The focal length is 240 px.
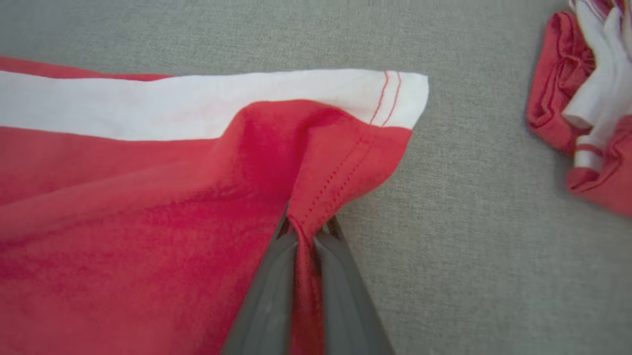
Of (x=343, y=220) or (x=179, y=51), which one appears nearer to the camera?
(x=343, y=220)

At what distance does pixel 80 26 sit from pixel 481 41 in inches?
10.77

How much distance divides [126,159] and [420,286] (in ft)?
0.498

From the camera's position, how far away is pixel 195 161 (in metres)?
0.118

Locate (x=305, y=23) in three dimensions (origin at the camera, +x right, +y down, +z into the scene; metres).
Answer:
(-0.006, -0.101, 0.159)

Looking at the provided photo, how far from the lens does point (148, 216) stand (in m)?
0.108

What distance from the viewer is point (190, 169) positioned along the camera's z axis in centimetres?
11.5

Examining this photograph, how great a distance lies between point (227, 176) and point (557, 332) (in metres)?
0.162

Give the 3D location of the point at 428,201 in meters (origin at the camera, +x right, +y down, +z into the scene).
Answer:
(0.055, 0.012, 0.119)

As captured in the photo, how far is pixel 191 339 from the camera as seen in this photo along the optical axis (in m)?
0.095

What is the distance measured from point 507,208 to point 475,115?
5.3cm

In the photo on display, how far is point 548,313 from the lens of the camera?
10.4cm

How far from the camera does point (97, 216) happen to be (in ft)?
0.347

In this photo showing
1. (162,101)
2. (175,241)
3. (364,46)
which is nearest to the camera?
(175,241)

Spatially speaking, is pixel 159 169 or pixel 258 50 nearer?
pixel 159 169

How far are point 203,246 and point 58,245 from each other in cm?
6.6

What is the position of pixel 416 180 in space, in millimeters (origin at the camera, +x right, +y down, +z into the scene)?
(51, 2, 122)

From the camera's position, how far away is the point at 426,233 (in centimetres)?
11.4

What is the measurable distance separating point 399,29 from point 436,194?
11.2 cm

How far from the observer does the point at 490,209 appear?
11.8 centimetres

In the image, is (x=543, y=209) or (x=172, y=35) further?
(x=172, y=35)

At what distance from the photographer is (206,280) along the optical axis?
4.04 inches

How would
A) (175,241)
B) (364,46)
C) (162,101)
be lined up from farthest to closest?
(364,46) → (162,101) → (175,241)
